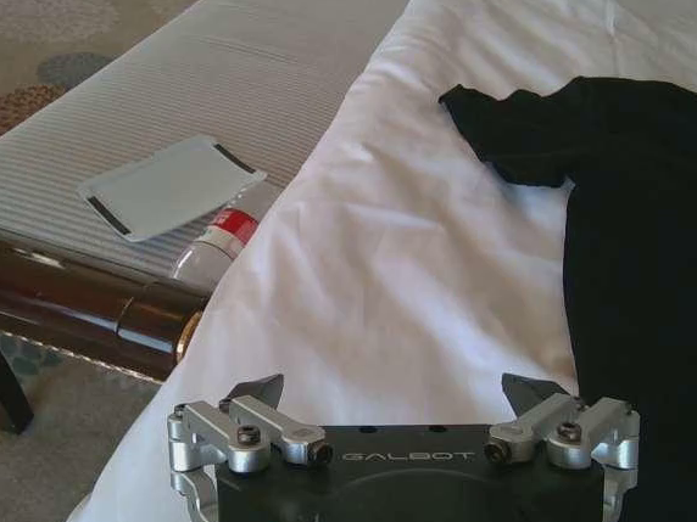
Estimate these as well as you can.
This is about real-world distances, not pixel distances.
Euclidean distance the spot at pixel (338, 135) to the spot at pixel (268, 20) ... 66.9 cm
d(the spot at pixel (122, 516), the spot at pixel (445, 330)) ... 21.2 cm
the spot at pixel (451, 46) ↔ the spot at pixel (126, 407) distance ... 82.2 cm
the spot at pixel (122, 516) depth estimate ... 25.0 cm
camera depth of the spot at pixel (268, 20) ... 101.2 cm
